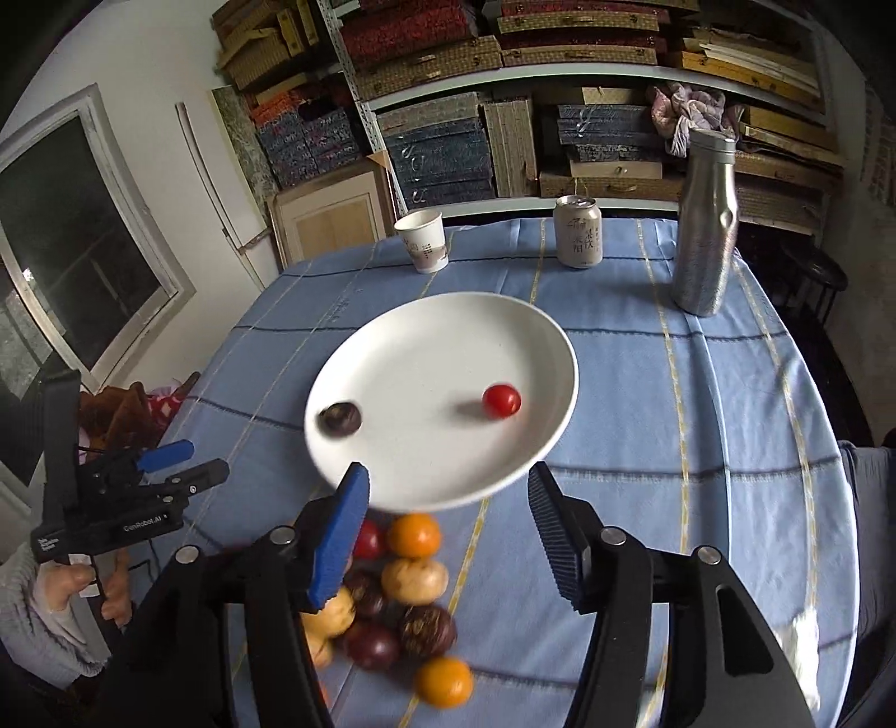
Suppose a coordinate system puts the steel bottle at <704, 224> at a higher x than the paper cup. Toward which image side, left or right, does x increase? Right.
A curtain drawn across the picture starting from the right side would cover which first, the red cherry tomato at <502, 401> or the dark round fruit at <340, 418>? The red cherry tomato.
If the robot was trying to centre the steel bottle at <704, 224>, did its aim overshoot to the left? Yes.
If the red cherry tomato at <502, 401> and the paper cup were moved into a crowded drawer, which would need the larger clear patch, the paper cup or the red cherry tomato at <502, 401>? The paper cup.
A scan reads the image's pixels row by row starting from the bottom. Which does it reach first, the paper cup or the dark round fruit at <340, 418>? The dark round fruit.
